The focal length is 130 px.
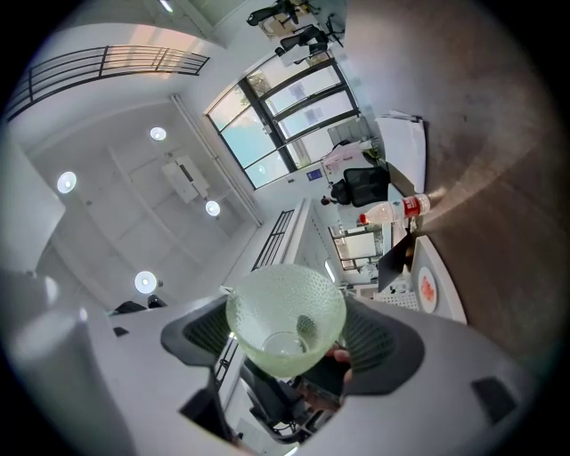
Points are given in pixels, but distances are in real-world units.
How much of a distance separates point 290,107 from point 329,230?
4.18 metres

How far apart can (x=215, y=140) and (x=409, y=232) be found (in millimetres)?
5468

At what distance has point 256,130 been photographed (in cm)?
357.3

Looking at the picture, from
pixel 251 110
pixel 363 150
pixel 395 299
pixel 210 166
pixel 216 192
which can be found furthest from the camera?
pixel 216 192

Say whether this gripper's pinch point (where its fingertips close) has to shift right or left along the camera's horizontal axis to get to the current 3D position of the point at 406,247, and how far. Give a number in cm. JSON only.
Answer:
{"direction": "right", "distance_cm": 58.6}

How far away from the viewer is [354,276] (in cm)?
569.1

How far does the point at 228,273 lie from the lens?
387.9cm

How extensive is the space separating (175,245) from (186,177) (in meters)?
2.14

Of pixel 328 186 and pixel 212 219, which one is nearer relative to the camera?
pixel 328 186

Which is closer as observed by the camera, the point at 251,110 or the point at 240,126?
the point at 251,110

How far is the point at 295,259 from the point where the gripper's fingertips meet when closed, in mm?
2665

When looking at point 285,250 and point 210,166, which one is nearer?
point 285,250

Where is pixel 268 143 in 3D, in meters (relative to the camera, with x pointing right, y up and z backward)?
(-0.561, 2.732, -3.783)

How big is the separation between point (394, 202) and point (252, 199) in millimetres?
5181

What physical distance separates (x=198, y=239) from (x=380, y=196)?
16.397ft

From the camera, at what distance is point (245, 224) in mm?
5668

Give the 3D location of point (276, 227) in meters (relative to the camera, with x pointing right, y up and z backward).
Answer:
(-0.326, 0.095, -4.439)

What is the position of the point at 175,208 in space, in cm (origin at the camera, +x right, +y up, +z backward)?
(-355.3, 69.1, -354.0)

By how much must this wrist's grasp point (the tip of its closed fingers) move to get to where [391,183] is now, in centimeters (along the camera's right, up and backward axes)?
(56.8, 30.7, -48.1)

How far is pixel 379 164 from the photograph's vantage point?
1066mm

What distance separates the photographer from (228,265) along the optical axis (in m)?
4.10

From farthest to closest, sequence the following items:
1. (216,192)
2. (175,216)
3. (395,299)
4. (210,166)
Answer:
(216,192) → (210,166) → (175,216) → (395,299)

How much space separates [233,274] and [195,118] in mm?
5355

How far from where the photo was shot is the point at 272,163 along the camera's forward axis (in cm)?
416.5

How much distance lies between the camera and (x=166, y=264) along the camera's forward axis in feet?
10.64

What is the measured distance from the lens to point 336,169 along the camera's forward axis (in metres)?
3.22

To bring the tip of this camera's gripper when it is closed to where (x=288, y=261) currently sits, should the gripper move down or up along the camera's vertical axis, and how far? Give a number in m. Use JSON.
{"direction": "down", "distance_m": 0.584}
